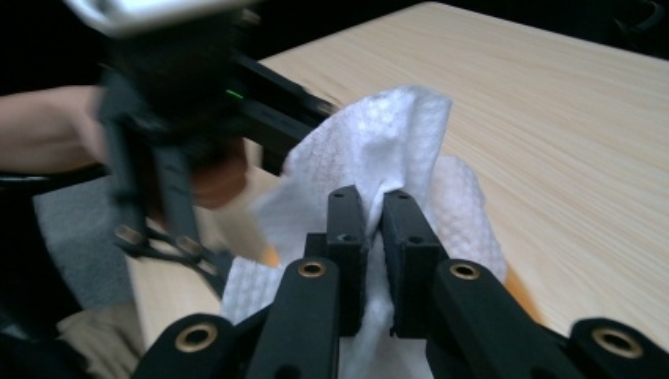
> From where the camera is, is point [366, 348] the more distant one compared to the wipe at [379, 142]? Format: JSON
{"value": false}
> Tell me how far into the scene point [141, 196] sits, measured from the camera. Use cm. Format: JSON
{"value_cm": 13.7}
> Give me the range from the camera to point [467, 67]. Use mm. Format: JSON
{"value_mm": 445}
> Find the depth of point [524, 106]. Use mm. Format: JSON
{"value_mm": 367}
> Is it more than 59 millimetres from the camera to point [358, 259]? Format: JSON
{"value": true}
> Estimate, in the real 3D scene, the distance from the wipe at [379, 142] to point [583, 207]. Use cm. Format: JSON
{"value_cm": 23.7}
